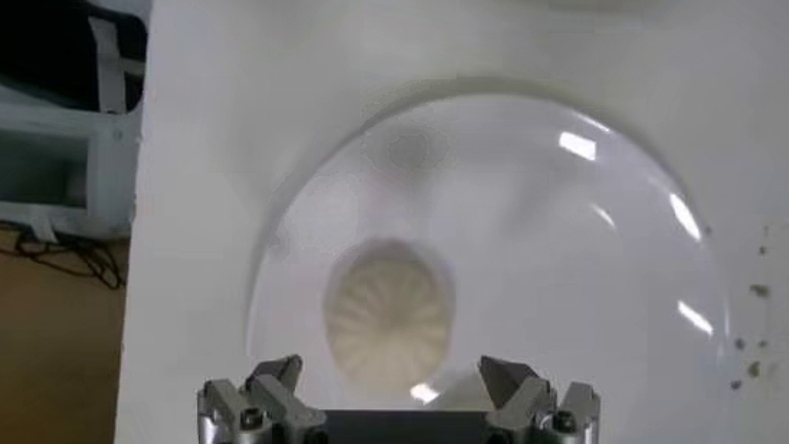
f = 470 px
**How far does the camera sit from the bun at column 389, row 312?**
273 millimetres

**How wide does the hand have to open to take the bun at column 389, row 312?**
79 millimetres

